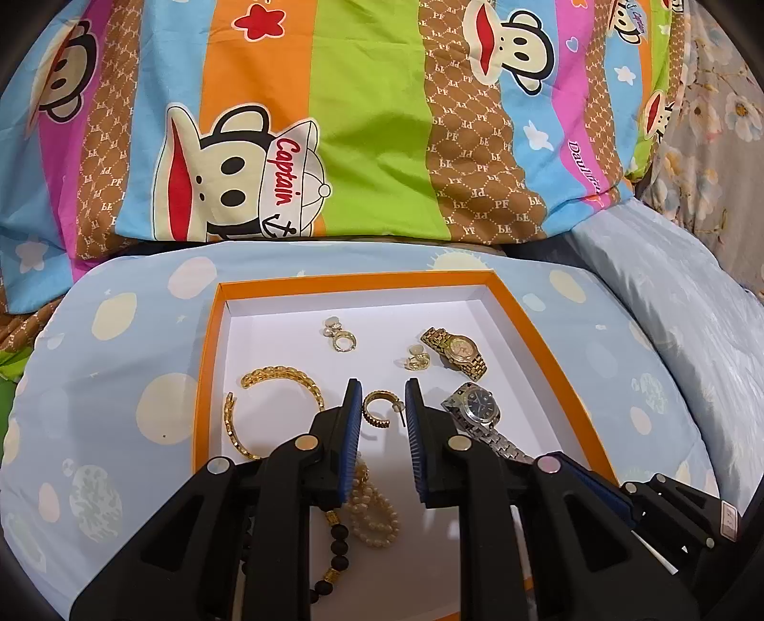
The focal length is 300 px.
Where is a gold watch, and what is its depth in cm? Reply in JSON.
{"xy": [460, 350], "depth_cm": 18.7}
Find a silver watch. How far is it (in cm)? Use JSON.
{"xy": [473, 408], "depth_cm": 15.3}
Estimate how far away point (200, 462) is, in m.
0.101
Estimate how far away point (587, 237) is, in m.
0.325
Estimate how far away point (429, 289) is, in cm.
21.9
